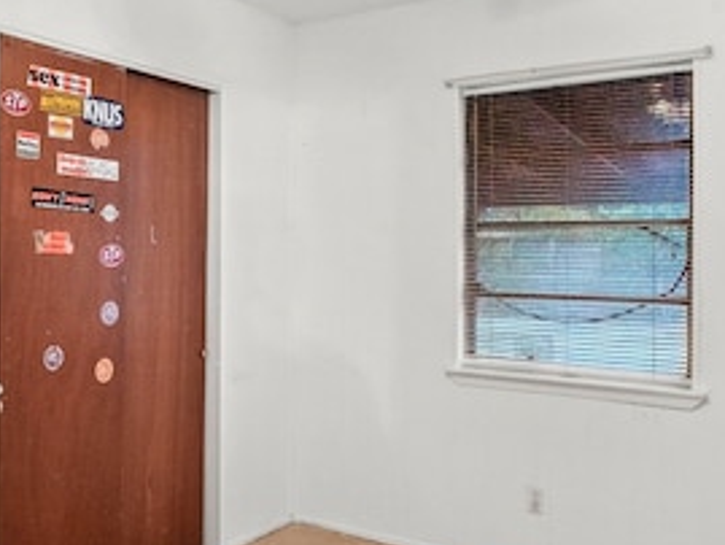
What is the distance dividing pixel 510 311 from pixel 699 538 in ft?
3.78

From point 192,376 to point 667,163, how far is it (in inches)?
89.0

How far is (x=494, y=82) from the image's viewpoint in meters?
3.84

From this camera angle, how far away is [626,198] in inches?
144

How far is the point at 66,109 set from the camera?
297 centimetres

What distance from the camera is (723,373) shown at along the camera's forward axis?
3450mm

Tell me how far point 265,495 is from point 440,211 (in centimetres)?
167

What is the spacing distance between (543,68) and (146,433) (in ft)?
7.81

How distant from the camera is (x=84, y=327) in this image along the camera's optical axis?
10.1ft

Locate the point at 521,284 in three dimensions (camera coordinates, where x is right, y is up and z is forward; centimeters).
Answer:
(70, -5, 387)

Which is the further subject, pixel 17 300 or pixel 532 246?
pixel 532 246

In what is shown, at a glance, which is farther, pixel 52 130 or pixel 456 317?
pixel 456 317

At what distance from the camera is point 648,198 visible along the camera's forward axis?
3613 millimetres

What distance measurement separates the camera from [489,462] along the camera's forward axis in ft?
12.7

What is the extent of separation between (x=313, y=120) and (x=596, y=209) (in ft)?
4.87

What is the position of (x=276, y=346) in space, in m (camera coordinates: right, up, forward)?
(-0.47, -0.38, 4.21)

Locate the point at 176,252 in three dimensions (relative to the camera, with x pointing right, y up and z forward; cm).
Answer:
(-87, 9, 364)

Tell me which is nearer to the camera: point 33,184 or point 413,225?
point 33,184

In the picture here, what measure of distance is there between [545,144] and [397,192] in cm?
72

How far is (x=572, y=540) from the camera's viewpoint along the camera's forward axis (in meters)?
3.71

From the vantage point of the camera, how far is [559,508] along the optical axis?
3.74 m
